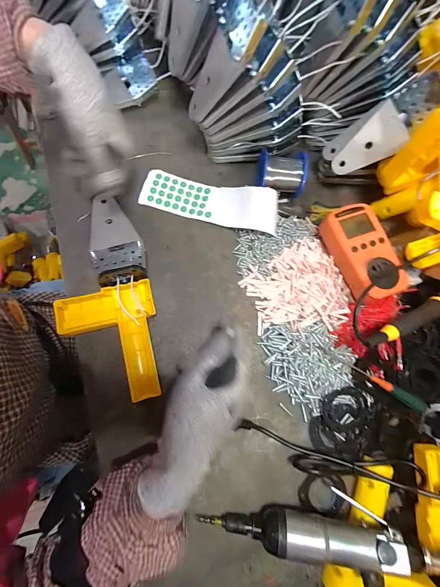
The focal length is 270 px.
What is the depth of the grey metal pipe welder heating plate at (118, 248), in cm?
36.6
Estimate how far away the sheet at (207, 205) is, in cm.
40.0
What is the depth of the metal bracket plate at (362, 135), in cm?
38.3
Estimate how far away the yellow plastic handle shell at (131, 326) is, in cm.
34.3
